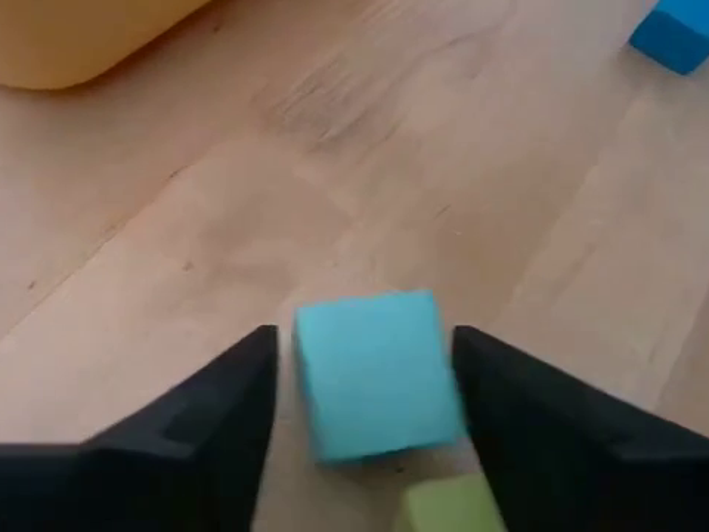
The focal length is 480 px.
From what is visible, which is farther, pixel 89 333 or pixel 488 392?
pixel 89 333

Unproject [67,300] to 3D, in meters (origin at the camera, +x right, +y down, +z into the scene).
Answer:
(-0.074, 0.009, 0.117)

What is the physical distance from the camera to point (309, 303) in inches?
5.00

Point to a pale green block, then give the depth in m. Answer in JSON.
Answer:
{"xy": [455, 507], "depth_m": 0.087}

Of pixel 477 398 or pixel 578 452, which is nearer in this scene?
pixel 578 452

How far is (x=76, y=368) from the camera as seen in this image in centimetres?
11.1

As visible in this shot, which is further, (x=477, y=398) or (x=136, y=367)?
(x=136, y=367)

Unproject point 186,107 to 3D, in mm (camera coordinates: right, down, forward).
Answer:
(-51, -49, 143)

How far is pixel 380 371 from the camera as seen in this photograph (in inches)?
3.58

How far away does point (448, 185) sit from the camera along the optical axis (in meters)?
0.147

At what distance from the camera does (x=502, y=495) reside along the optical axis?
8.5 centimetres

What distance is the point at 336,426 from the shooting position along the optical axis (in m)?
0.087

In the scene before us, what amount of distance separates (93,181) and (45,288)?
0.109ft

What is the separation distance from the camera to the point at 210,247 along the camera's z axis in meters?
0.128

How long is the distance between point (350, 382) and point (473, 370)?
0.024 m

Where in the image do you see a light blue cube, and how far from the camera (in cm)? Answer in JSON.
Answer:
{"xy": [375, 374], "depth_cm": 9.1}

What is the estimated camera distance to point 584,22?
183 mm

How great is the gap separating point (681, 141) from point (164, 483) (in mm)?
188

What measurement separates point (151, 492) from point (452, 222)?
4.53 inches
